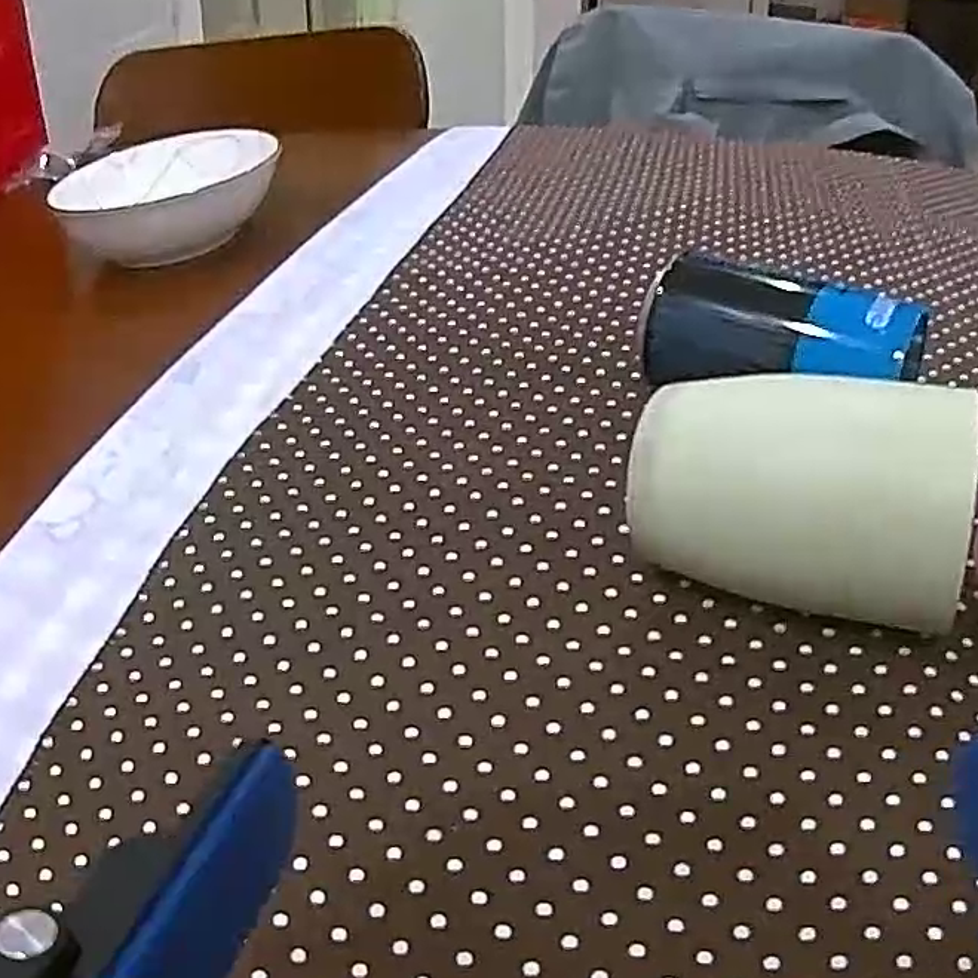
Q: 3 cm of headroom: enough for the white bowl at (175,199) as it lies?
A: No
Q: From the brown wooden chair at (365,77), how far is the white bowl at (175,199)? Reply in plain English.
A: As the crow flies, the brown wooden chair at (365,77) to the white bowl at (175,199) is 48.5 cm.
